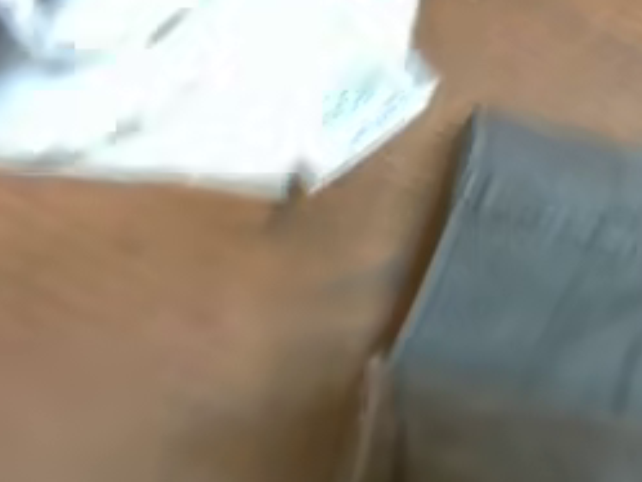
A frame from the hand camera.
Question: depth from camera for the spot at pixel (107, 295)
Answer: 9.2 in

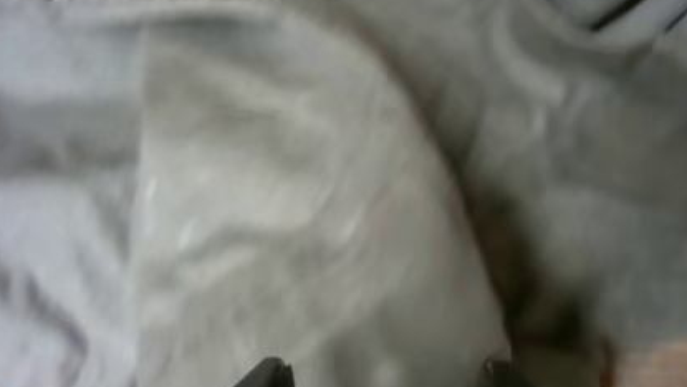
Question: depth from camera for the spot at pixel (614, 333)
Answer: 6.3 in

